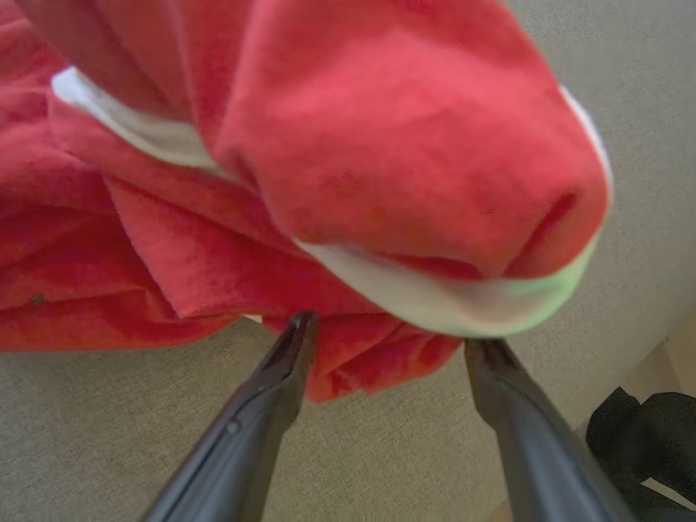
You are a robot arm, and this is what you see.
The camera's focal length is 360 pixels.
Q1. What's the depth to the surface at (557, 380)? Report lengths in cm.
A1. About 22.9 cm

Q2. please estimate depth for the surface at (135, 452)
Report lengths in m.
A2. About 0.161 m

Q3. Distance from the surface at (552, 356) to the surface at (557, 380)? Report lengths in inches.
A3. About 0.6 in

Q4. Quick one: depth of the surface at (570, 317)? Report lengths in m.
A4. About 0.237 m

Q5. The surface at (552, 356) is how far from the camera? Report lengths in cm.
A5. About 22.9 cm

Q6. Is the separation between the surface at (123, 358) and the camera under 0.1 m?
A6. No

